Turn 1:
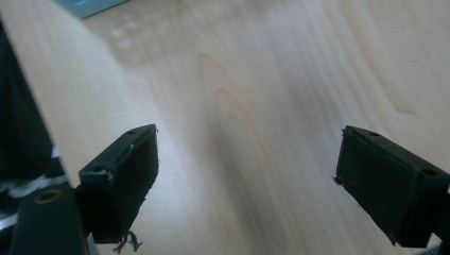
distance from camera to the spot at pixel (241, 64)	0.172 m.
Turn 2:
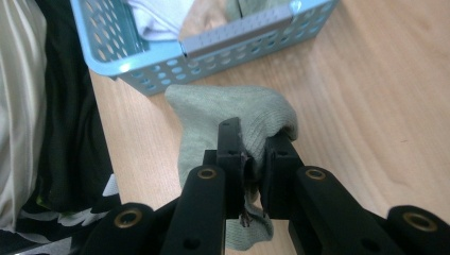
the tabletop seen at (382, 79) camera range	0.230 m.
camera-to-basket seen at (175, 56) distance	0.157 m.
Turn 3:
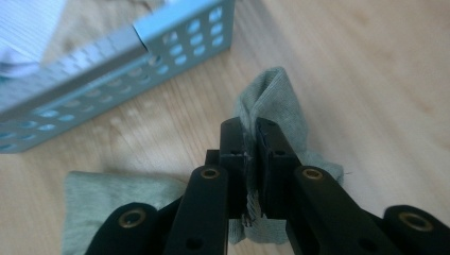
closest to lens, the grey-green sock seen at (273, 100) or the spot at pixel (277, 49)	The grey-green sock seen at (273, 100).
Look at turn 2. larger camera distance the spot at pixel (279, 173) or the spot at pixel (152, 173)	The spot at pixel (152, 173).
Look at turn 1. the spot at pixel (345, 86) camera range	0.173 m.
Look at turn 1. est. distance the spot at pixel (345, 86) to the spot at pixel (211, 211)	0.136 m.
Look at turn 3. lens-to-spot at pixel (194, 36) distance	0.145 m.
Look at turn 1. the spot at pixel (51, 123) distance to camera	0.167 m.
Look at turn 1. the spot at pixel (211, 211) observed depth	0.168 m.
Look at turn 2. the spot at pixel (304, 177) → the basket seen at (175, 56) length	0.122 m.
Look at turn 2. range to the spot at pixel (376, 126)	0.221 m.
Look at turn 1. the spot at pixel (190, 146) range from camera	0.169 m.
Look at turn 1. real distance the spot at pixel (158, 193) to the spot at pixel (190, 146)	0.041 m.
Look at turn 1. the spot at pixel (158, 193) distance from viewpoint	0.167 m.
